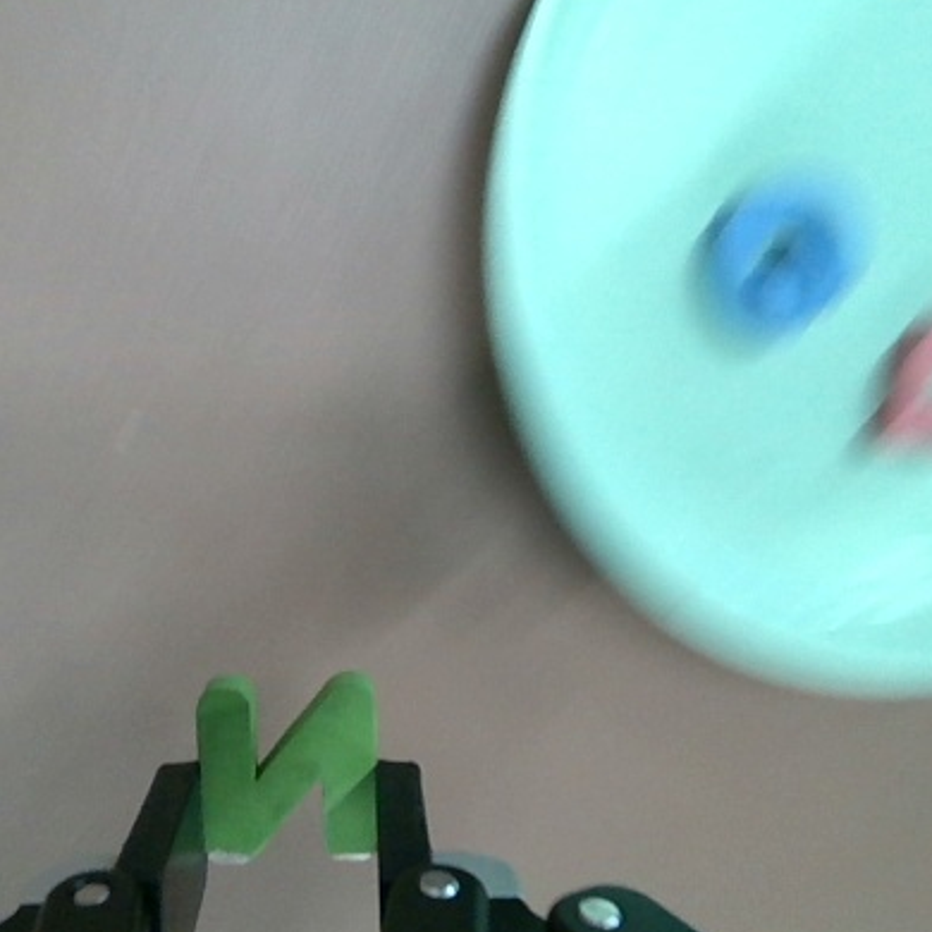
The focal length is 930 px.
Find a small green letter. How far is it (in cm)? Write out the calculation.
Location: (328, 751)
Opposite edges: (201, 770), (373, 764)
Span in the image = √((373 - 201)² + (770 - 764)²) = 172 px
Actual span ≈ 2.8 cm
Depth = focal length · actual span / span in the image = 930 · 2.8 / 172 = 15.1 cm
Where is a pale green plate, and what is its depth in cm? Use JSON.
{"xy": [720, 46], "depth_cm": 19.2}
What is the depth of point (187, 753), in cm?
21.4
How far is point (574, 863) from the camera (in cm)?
23.0
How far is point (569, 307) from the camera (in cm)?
19.5
